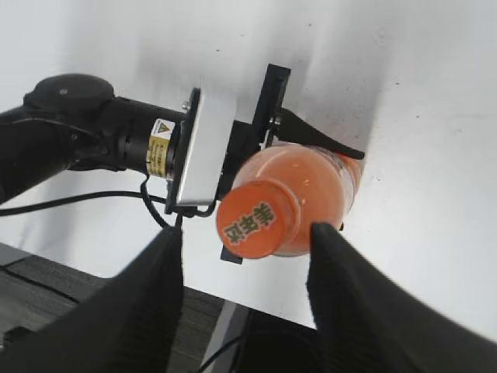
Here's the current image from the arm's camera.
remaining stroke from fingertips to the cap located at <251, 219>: 1 inch.
